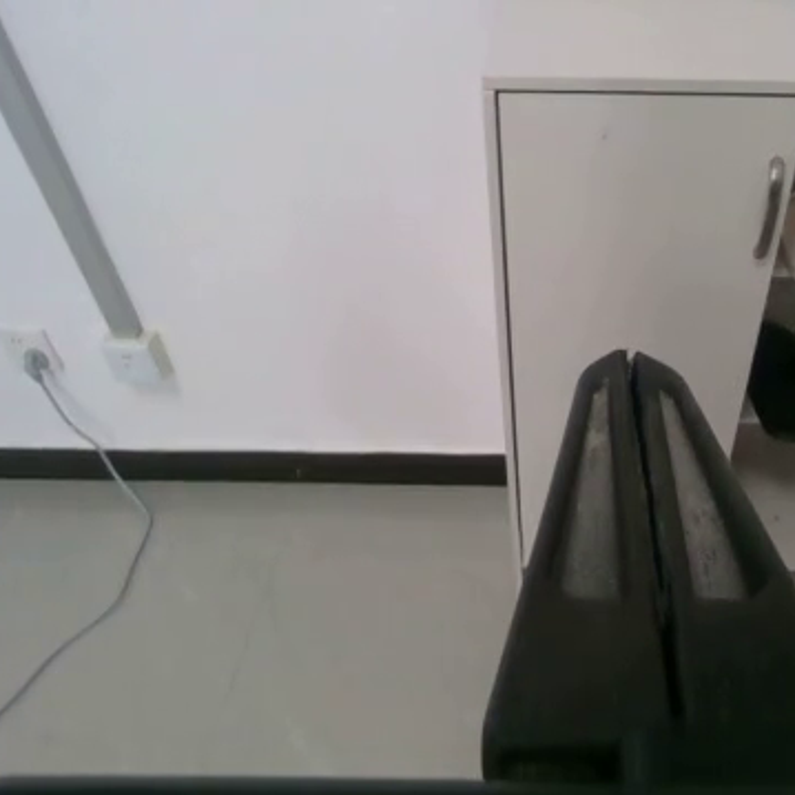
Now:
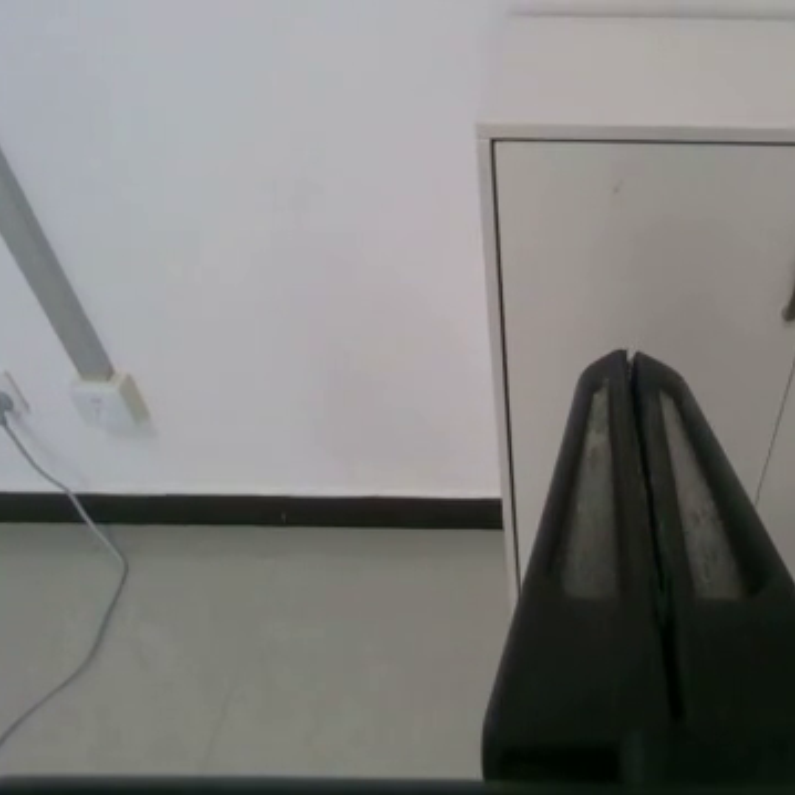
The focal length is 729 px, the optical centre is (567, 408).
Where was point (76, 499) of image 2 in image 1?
[105, 456]
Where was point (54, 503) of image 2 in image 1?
[85, 460]
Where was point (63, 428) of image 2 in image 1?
[94, 386]
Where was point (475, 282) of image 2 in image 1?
[479, 243]
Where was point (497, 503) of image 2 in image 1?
[501, 460]
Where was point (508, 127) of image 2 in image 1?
[510, 79]
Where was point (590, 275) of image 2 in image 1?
[582, 217]
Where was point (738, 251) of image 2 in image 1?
[713, 194]
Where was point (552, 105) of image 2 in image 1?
[549, 62]
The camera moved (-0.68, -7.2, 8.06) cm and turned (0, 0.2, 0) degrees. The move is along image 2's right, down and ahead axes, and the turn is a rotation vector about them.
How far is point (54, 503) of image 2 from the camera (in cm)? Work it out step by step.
In image 1: (85, 460)
Lens distortion: small
With the camera's turn undone = (85, 460) rotated by (0, -0.2, 0) degrees = (81, 460)
Parallax in y = 460 - 503 = -43 px
Pixels from centre = 460 - 408 = 52 px
Depth = (focal length · move down - pixels from centre · move ahead) / parallax = (729 · (-7.2) - 52 · 8.06) / (-43) = (-5248.8 - 419.12) / (-43) = -5667.92 / (-43) = 131.8 cm
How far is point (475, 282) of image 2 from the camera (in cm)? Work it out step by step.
In image 1: (479, 243)
Lens distortion: small
With the camera's turn undone = (479, 243) rotated by (0, -0.2, 0) degrees = (476, 243)
Parallax in y = 243 - 282 = -39 px
Pixels from centre = 243 - 408 = -165 px
Depth = (focal length · move down - pixels from centre · move ahead) / parallax = (729 · (-7.2) - (-165) · 8.06) / (-39) = (-5248.8 - (-1329.9)) / (-39) = -3918.9 / (-39) = 100.5 cm
